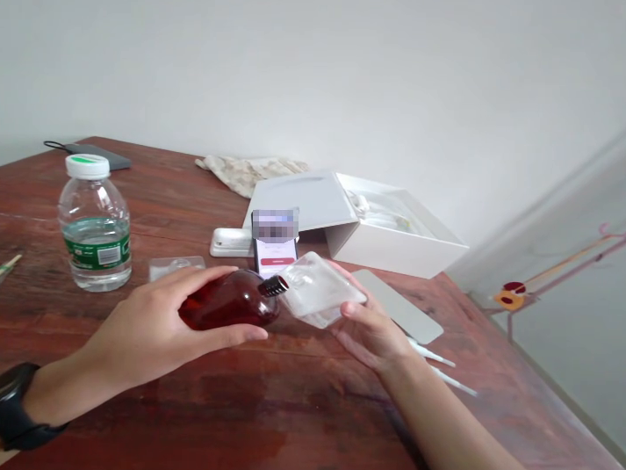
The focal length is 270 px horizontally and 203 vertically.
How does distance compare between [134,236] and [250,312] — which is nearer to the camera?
[250,312]

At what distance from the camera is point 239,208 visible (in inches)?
24.08

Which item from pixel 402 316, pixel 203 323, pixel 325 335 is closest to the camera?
pixel 203 323

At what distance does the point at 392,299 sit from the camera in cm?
47.7

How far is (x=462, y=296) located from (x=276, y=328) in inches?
15.54

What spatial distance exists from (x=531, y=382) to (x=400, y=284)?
23.0 cm

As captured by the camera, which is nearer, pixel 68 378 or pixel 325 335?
pixel 68 378

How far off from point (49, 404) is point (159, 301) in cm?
9.7

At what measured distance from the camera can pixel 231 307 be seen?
0.24 meters

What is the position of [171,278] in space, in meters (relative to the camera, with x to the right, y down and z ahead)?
(-0.122, 0.049, 0.223)

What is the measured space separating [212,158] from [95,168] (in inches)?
23.15

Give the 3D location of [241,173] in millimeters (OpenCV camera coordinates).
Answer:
(-194, -225, 717)

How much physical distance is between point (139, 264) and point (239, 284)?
0.23 m

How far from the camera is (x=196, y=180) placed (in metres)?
0.67

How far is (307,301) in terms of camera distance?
0.868 feet

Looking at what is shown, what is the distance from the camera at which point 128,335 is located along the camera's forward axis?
0.19m

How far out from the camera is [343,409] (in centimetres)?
31.4

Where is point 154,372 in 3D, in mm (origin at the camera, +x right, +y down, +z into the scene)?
(-115, 133, 193)

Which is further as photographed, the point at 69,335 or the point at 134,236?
the point at 134,236

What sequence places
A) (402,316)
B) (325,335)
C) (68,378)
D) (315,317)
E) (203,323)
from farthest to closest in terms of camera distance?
1. (402,316)
2. (325,335)
3. (315,317)
4. (203,323)
5. (68,378)

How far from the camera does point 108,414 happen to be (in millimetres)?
231

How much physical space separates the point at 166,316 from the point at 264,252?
236mm

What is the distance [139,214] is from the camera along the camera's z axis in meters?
0.49
